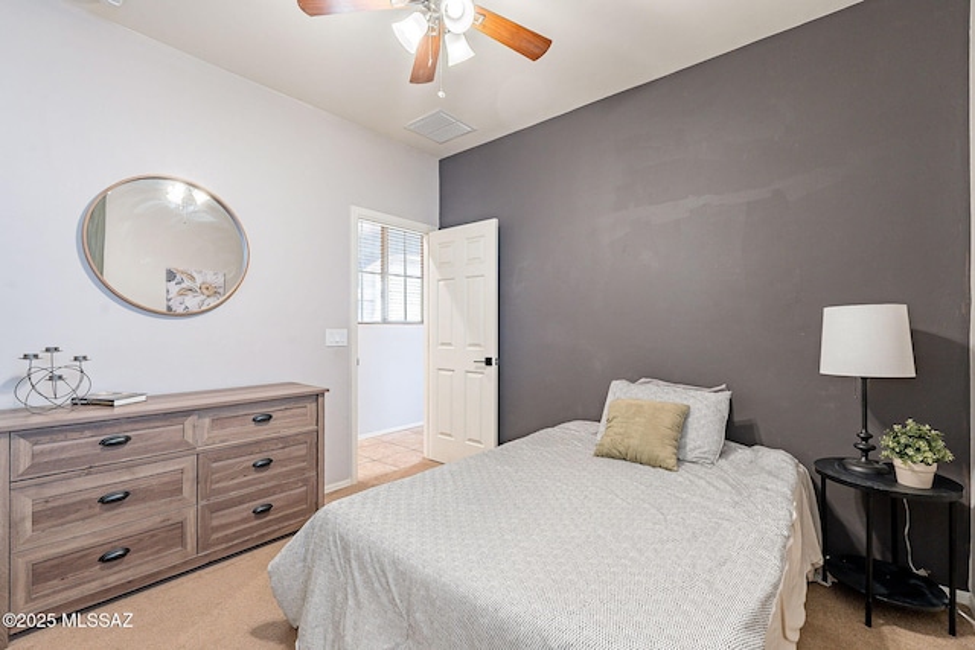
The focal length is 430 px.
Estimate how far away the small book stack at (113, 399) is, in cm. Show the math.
Endpoints: (71, 400), (147, 399)
Real size: about 36.1 cm
Size in pixels = sqrt((147 - 71)^2 + (400 - 399)^2) = 76 px
Depth = focal length * real size / size in pixels = 430 * 36.1 / 76 = 204.2 cm
